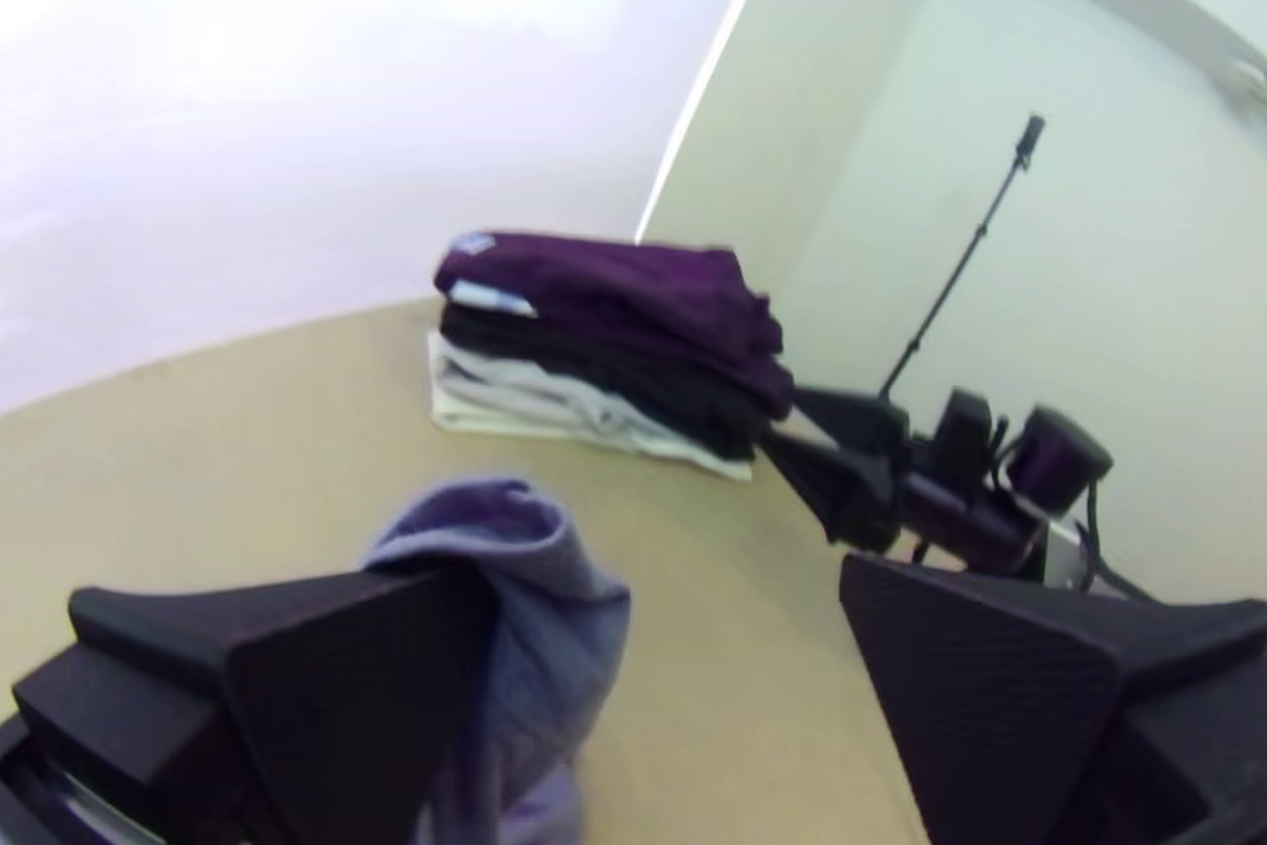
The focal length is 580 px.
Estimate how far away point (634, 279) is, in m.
0.500
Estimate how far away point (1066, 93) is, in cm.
129.2
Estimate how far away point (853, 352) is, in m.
1.945
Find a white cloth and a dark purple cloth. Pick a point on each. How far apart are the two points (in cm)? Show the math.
White cloth: at (556, 408), depth ≈ 50.8 cm
Dark purple cloth: at (652, 299), depth ≈ 48.5 cm
Difference in the image plane ≈ 12.5 cm
Depth difference = 50.8 - 48.5 = 2.3 cm
Distance = √(difference in the image plane² + depth difference²) = √(12.5² + 2.3²) = 12.7 cm
